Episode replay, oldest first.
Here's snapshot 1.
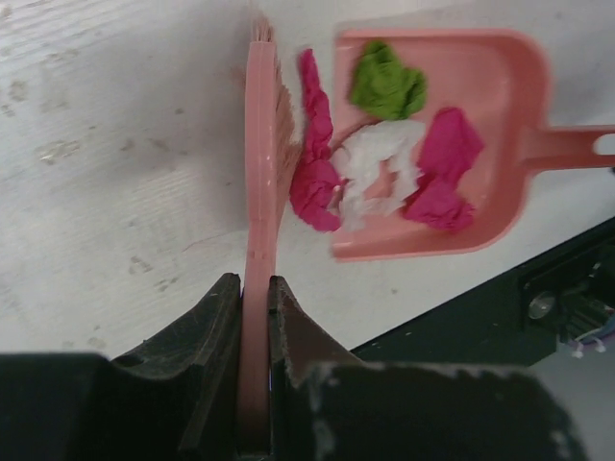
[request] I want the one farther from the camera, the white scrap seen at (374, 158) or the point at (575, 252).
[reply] The farther one is the point at (575, 252).
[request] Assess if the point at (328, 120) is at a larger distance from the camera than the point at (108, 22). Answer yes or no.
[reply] Yes.
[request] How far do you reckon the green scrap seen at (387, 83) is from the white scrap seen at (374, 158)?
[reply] ~4.5 centimetres
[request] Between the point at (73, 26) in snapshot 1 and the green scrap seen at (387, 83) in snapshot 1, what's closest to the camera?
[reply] It's the point at (73, 26) in snapshot 1.
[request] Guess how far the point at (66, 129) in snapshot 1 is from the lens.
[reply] I'd estimate 19.9 centimetres.
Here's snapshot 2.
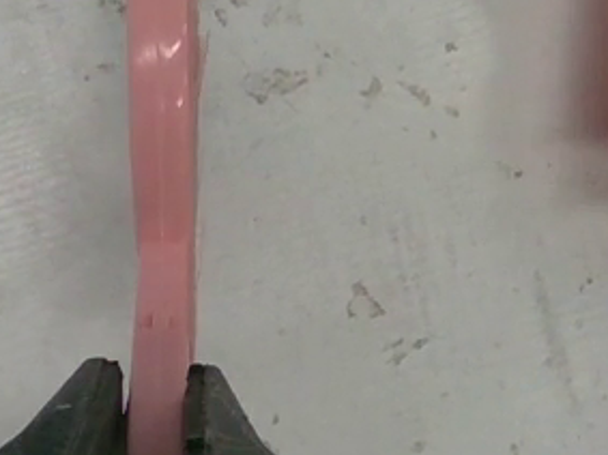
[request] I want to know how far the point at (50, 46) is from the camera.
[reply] 29.2 centimetres, roughly.
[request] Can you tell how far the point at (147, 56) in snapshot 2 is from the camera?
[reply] Looks like 14.2 centimetres.
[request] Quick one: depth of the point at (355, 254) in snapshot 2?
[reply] The point at (355, 254) in snapshot 2 sits about 31.7 centimetres away.
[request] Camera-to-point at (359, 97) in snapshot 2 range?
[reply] 32.3 centimetres or so.
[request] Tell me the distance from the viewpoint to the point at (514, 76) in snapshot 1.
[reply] Depth: 28.3 centimetres.
